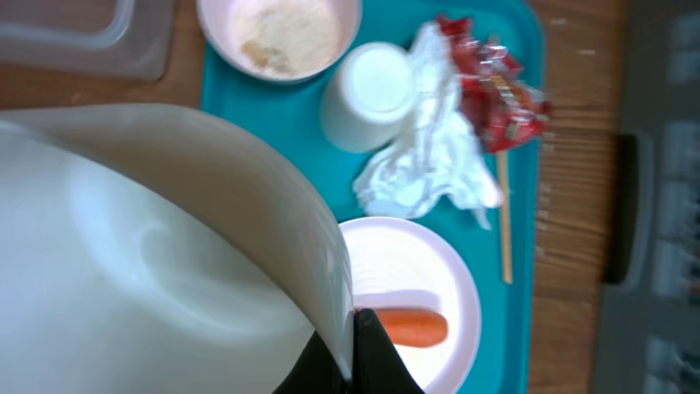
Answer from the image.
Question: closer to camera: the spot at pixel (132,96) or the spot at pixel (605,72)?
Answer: the spot at pixel (132,96)

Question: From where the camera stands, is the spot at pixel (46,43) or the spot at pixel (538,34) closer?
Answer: the spot at pixel (46,43)

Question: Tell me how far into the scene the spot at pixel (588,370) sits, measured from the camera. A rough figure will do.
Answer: 36 cm

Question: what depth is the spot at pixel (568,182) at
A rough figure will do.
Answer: 36 cm

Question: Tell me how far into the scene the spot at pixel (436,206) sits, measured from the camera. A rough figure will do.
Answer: 33 cm

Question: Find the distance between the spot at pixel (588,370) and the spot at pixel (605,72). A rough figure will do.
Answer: 31 cm

